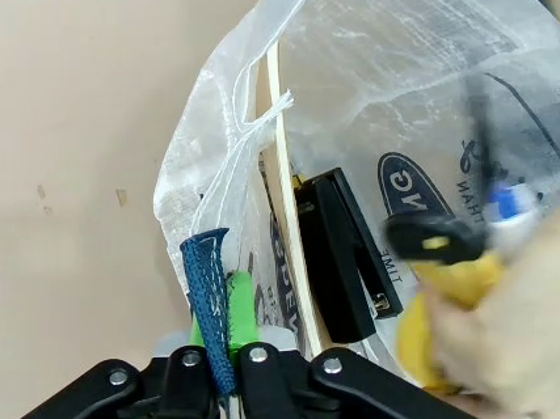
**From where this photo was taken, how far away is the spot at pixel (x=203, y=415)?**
The camera is 9.1 cm from the spot at pixel (x=203, y=415).

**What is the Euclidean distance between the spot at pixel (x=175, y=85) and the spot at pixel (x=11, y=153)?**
About 13.5 cm apart.

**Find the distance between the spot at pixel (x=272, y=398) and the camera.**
9.6 cm, roughly.

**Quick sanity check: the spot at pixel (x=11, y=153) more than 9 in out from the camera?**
Yes

